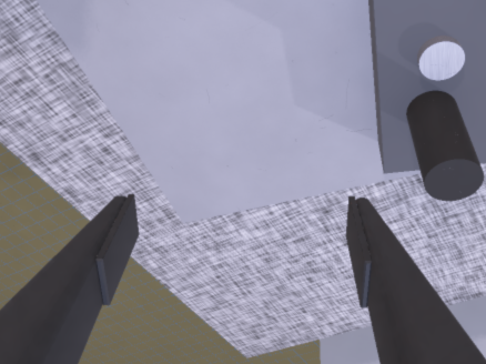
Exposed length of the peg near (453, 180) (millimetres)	65
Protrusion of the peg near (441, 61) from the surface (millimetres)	7
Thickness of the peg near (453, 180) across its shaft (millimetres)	32
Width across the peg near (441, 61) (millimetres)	26
